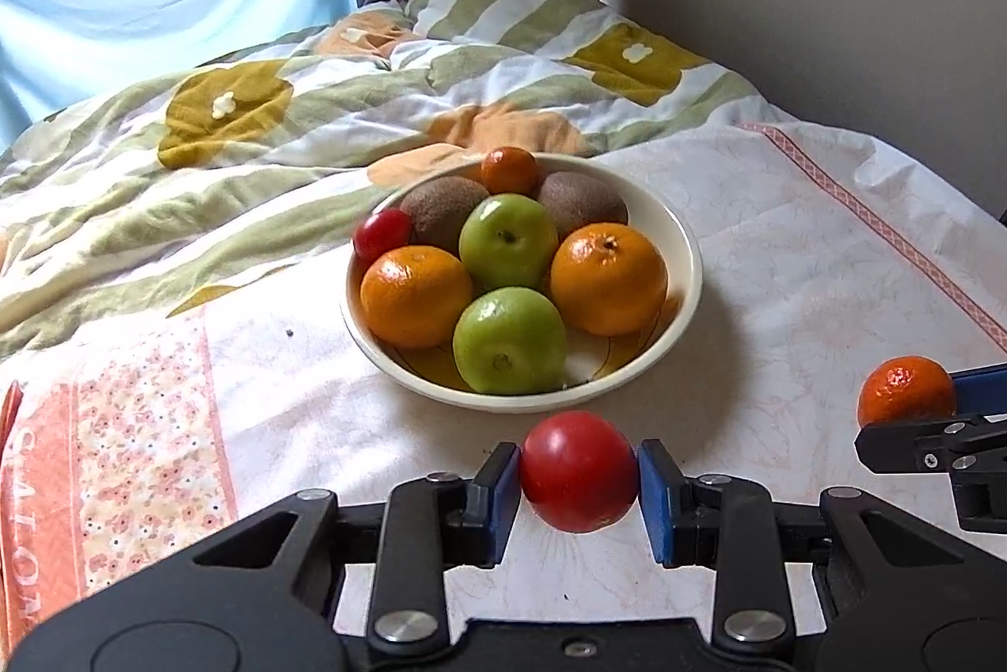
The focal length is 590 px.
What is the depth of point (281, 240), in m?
0.635
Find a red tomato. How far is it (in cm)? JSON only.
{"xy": [579, 471], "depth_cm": 14.7}
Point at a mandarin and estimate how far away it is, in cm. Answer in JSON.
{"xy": [905, 389], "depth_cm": 19.0}
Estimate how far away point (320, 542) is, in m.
0.085
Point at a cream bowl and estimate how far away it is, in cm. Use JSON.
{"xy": [689, 257], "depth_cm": 32.6}
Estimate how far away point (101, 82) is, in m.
1.001
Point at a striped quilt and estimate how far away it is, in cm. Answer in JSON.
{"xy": [195, 146], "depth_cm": 75.4}
